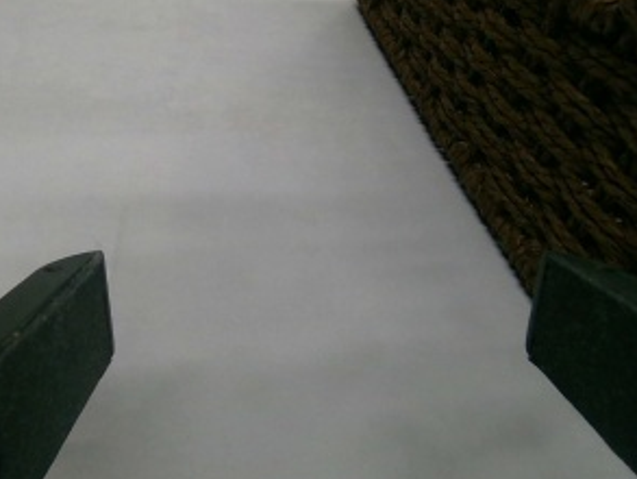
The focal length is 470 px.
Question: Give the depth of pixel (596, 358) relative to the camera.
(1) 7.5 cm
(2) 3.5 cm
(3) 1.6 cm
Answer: (1) 7.5 cm

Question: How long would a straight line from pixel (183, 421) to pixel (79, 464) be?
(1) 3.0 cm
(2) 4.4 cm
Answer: (1) 3.0 cm

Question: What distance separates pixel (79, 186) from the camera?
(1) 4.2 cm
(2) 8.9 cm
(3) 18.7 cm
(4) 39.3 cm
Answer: (3) 18.7 cm

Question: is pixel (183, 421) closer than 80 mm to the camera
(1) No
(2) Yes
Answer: (1) No

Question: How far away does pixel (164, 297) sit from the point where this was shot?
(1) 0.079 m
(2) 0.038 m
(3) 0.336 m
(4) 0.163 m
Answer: (4) 0.163 m

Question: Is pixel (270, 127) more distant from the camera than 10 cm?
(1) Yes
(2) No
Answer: (1) Yes

